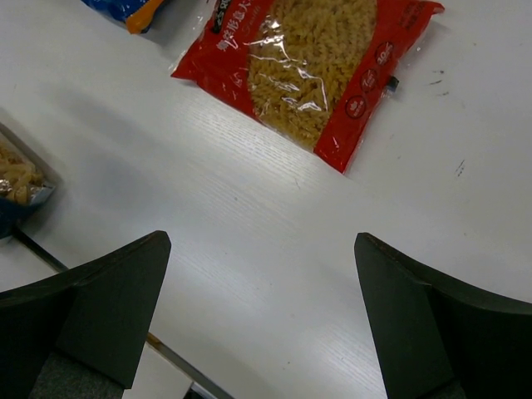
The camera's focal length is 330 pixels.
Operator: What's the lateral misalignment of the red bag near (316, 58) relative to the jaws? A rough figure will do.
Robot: 0.05 m to the right
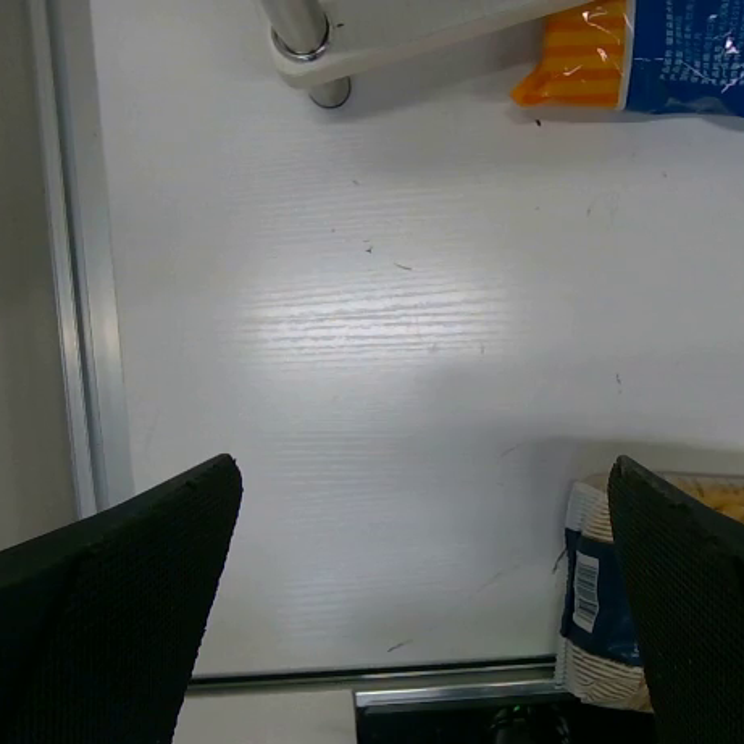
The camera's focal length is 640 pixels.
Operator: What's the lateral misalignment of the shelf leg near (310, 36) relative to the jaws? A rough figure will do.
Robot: 0.06 m to the left
